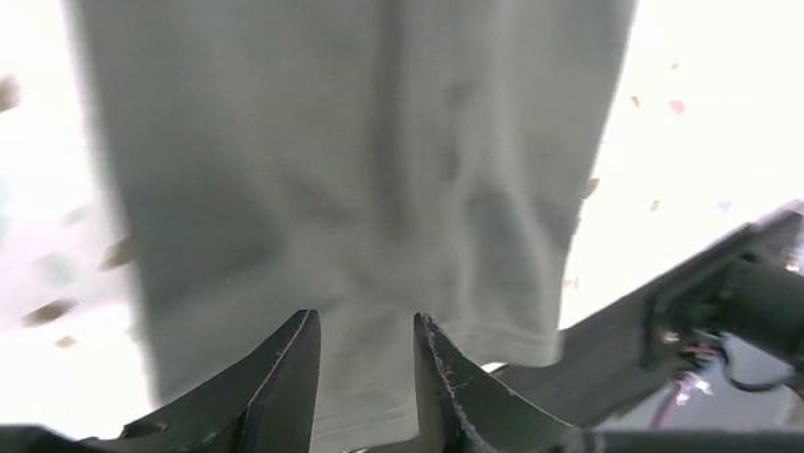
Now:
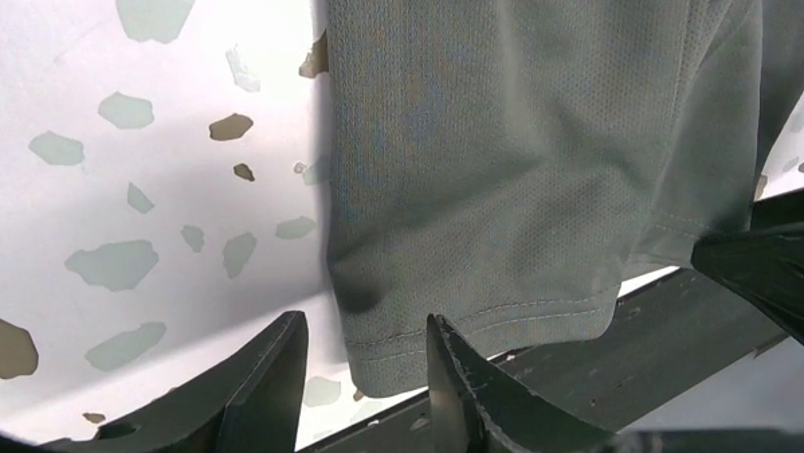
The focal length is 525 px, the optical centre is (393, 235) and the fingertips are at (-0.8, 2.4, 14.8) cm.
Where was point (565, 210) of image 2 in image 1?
[369, 338]
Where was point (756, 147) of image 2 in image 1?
[540, 263]
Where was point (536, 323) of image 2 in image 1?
[356, 428]
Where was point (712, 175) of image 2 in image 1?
[513, 290]
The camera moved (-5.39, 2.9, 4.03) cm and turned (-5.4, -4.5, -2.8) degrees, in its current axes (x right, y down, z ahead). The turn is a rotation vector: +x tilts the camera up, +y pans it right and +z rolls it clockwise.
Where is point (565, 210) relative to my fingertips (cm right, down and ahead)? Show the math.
Match in image 1: (369, 338)
Lens distortion: small
Without the rotation = (369, 338) rotated by (5.4, 4.5, 2.8) degrees = (407, 287)
Shift in x = 407 - 565 = -158 px
Pixels from centre = 407 - 393 = 14 px
Depth = (focal length · move right - pixels from centre · move ahead) / shift = (525 · (-5.39) - 14 · 4.03) / (-158) = (-2829.75 - 56.42) / (-158) = -2886.17 / (-158) = 18.3 cm
Right of the camera = (x - centre x) · depth / focal length = (565 - 393) · 18.3 / 525 = 6.0 cm
Down from the camera = (y - centre y) · depth / focal length = (210 - 235) · 18.3 / 525 = -0.9 cm
From the fingertips = (right, down, depth) - fingertips = (6.0, -0.9, 18.3) - (-0.8, 2.4, 14.8) = (6.8, -3.3, 3.5) cm
Between the fingers? no
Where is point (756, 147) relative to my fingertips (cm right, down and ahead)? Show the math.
Match in image 1: (540, 263)
Lens distortion: small
Without the rotation = (540, 263) rotated by (5.4, 4.5, 2.8) degrees = (585, 222)
Shift in x = 585 - 756 = -171 px
Pixels from centre = 585 - 393 = 192 px
Depth = (focal length · move right - pixels from centre · move ahead) / shift = (525 · (-5.39) - 192 · 4.03) / (-171) = (-2829.75 - 773.76) / (-171) = -3603.51 / (-171) = 21.1 cm
Right of the camera ≈ 14.8 cm
Down from the camera ≈ -3.6 cm
From the fingertips = (right, down, depth) - fingertips = (14.8, -3.6, 21.1) - (-0.8, 2.4, 14.8) = (15.6, -6.0, 6.3) cm
Between the fingers? no
